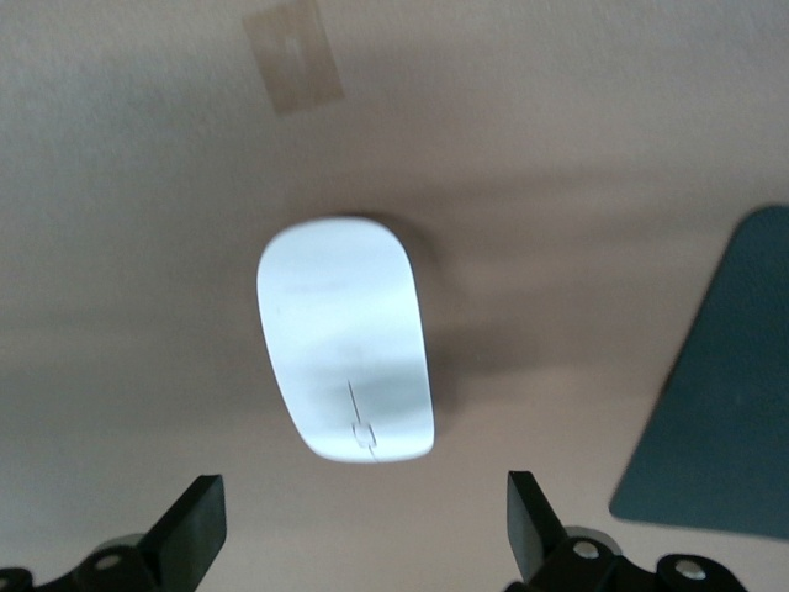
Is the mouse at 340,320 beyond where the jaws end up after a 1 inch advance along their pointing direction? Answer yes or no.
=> No
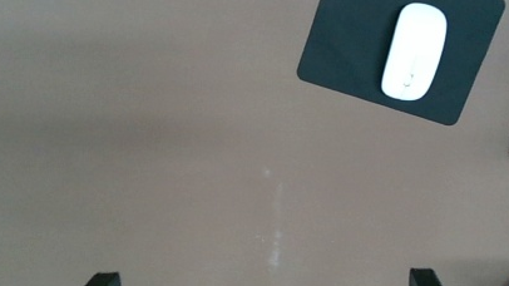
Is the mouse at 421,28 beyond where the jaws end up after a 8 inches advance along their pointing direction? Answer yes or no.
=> Yes
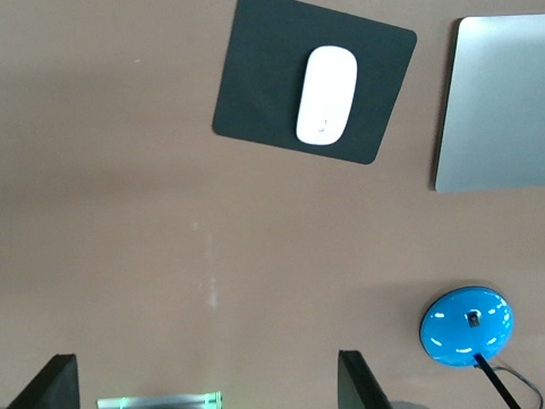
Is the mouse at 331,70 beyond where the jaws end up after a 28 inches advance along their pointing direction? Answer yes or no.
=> No
